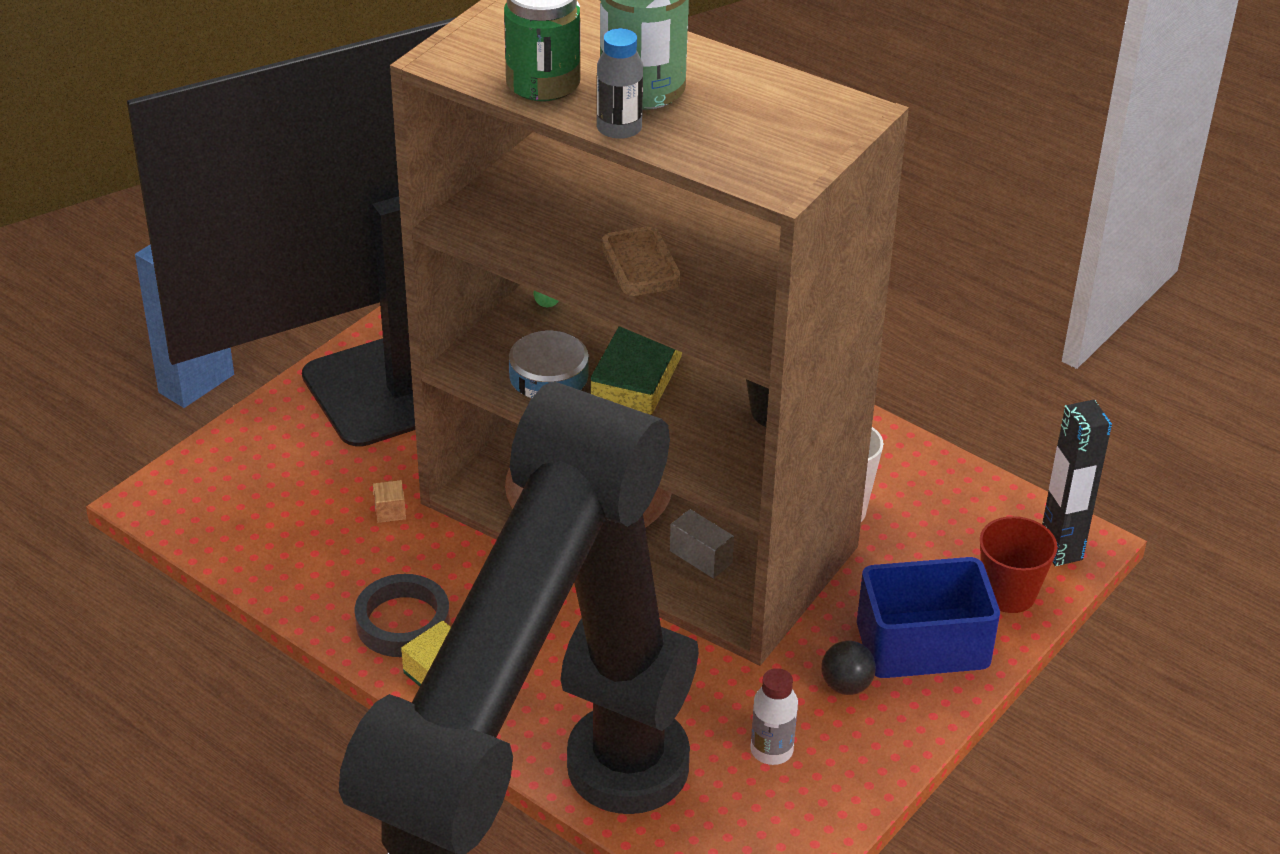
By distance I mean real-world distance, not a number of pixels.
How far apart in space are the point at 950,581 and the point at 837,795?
0.966ft

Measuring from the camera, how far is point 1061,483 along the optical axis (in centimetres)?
235.7

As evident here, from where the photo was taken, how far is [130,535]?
243.2cm

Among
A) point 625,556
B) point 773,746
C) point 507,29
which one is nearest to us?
point 625,556

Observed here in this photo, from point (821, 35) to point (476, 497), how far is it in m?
2.70

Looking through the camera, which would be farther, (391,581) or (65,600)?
(65,600)

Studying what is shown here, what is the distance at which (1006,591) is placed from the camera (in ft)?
7.66

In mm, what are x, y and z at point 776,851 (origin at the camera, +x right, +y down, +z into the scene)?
(133, 415, 2114)

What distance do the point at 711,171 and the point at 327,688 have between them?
1676 mm

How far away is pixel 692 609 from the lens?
2.34 metres

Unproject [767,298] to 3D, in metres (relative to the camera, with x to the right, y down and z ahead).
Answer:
(0.126, -0.127, 2.136)

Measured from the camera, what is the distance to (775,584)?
7.349ft

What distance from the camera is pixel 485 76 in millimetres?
2081

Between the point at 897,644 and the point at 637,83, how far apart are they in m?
0.67

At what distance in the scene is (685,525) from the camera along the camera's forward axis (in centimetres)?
237.5

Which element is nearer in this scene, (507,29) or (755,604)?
(507,29)

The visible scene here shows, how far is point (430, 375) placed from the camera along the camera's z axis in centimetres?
233.3

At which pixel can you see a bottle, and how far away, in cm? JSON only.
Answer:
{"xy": [774, 718], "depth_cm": 214.9}
